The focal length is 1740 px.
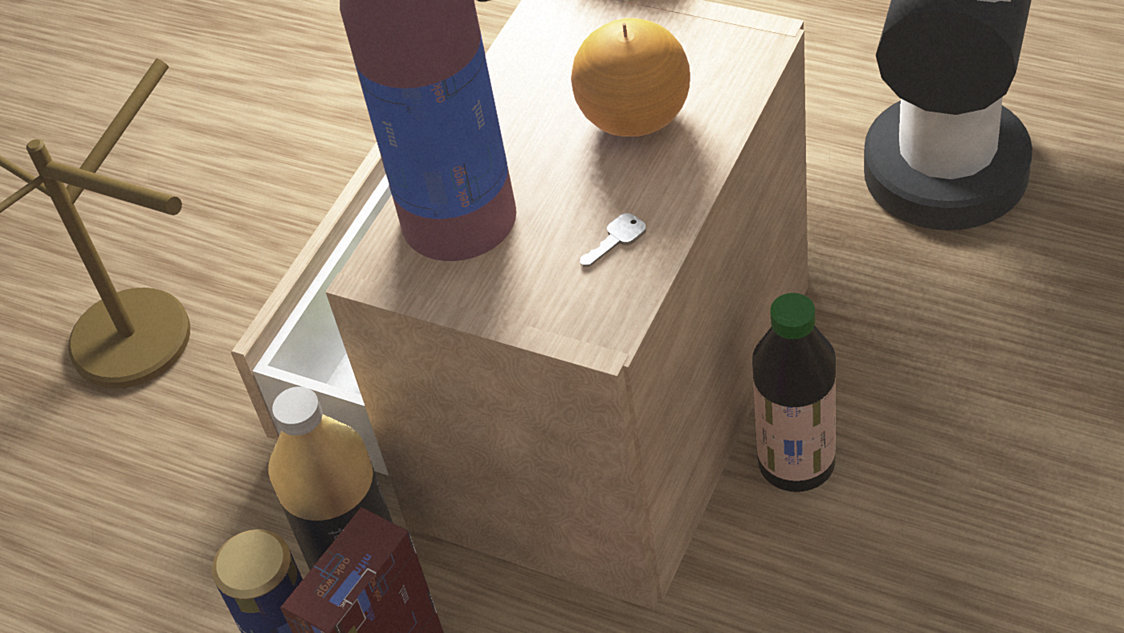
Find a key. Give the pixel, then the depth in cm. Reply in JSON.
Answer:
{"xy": [616, 236], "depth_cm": 109.9}

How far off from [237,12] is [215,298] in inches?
14.74

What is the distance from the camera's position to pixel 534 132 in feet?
3.845

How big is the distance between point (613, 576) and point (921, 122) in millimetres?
451

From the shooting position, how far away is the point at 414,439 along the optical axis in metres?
1.202

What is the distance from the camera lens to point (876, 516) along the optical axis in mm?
1270

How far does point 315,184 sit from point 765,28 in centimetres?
50.9

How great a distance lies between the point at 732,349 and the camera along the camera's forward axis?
1247 millimetres

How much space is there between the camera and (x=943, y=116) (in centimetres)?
137.4

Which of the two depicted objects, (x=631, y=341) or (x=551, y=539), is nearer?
(x=631, y=341)

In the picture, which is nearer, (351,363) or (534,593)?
(351,363)

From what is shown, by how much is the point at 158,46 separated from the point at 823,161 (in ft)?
2.189

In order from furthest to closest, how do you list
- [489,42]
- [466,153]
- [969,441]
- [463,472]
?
[489,42]
[969,441]
[463,472]
[466,153]

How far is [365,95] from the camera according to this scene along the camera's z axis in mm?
1022

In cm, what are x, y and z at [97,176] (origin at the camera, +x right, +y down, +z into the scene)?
(-33.5, -10.1, 125.5)

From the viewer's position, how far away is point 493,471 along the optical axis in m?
1.189

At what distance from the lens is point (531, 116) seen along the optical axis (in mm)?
1183

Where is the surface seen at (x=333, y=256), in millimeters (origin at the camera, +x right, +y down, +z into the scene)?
(-178, -47, 1353)
